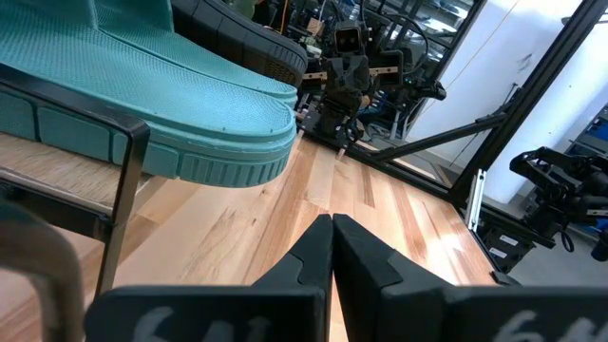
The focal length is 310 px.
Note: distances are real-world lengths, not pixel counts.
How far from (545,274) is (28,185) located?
3826 millimetres

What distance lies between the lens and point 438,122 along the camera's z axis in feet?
14.862

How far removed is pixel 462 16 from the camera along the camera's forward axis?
406.3 cm

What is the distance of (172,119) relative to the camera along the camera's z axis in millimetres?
112

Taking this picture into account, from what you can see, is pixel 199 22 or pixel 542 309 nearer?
pixel 542 309

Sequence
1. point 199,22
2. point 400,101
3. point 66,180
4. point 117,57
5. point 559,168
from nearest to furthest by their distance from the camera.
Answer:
point 66,180 → point 117,57 → point 199,22 → point 559,168 → point 400,101

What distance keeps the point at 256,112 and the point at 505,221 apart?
822mm

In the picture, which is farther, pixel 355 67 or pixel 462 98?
pixel 462 98

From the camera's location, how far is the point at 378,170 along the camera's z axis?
2.490 ft

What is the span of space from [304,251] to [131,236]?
269 mm

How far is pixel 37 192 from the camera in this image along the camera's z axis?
0.096 m

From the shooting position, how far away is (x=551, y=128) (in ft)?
13.835

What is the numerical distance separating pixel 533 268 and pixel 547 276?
0.417 ft

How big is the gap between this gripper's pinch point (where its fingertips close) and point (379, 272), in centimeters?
4.6

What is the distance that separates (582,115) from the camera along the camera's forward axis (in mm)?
4063

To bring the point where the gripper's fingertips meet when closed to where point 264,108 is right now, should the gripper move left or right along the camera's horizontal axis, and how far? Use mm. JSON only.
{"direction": "left", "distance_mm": 31}

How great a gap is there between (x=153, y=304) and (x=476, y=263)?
61.0 centimetres

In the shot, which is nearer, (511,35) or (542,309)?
(542,309)

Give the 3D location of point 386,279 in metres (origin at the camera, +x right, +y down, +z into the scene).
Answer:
(0.016, 0.021, 0.061)

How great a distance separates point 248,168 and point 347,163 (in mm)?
592

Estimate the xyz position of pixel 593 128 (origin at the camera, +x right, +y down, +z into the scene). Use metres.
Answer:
(3.905, -0.614, 4.138)

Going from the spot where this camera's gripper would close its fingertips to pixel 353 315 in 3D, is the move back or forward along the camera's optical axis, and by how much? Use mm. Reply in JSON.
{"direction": "back", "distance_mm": 33}

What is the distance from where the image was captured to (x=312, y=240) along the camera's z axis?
3.16 inches

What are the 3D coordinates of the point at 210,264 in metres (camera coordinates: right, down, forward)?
(-0.092, 0.087, 0.294)

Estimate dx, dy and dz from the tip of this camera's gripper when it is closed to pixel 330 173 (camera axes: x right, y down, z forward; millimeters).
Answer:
(38, -20, 502)

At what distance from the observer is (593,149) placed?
4195 mm

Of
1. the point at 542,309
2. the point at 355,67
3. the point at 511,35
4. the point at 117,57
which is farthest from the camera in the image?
the point at 511,35
